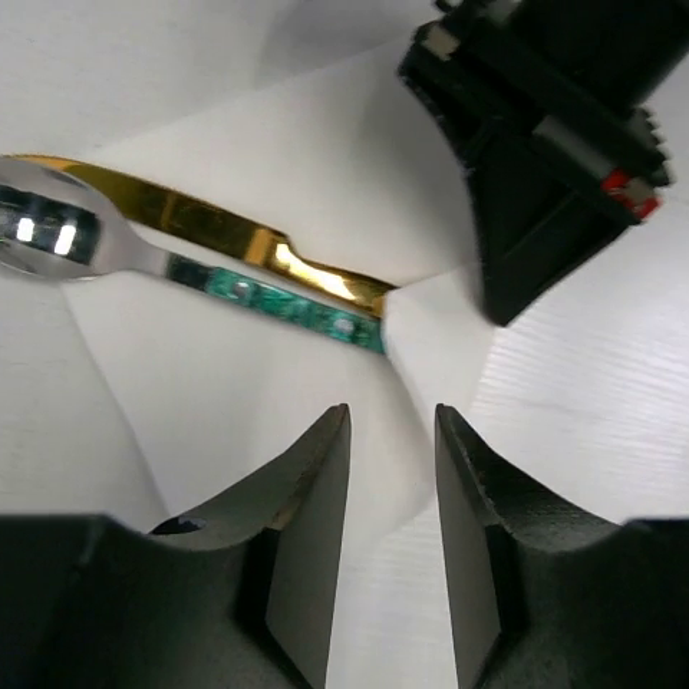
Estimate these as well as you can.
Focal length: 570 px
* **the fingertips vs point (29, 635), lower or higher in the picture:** higher
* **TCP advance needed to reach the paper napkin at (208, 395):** 5.4 cm
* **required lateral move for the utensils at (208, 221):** left
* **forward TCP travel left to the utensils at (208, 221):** 10.6 cm
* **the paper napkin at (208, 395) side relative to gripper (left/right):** left
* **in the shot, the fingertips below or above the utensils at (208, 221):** below
